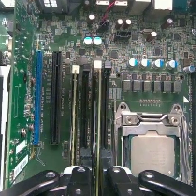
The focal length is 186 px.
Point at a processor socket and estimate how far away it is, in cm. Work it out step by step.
Position in the image: (152, 149)
Endpoints: (115, 141), (186, 143)
Span in pixels = √((186 − 115)² + (143 − 141)²) = 71 px
True span ≈ 7.3 cm
Depth = focal length × true span / span in pixels = 186 × 7.3 / 71 = 19.1 cm
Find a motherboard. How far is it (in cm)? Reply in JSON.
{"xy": [145, 41], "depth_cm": 19.4}
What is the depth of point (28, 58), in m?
0.148
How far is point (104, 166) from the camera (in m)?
0.117
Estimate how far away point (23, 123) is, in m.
0.140
